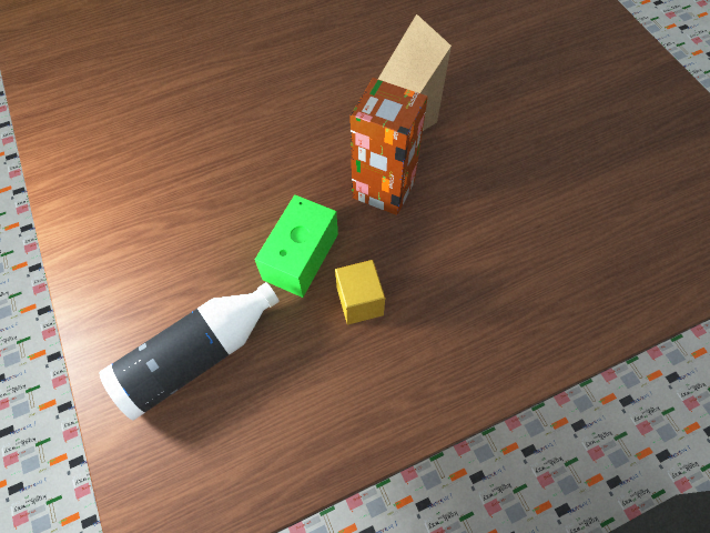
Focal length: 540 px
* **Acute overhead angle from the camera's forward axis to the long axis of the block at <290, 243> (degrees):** 26°
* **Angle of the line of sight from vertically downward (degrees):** 26°
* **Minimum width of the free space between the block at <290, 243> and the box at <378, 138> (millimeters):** 63 mm
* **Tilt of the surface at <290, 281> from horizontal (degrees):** 90°
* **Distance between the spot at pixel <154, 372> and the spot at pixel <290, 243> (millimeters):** 221 mm
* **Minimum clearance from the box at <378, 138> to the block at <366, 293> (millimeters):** 108 mm
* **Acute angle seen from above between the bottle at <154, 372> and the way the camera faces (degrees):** 54°
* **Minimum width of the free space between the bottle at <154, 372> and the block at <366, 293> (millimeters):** 77 mm
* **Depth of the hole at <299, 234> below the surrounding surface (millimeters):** 4 mm
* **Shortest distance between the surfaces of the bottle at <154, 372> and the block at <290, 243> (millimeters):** 14 mm
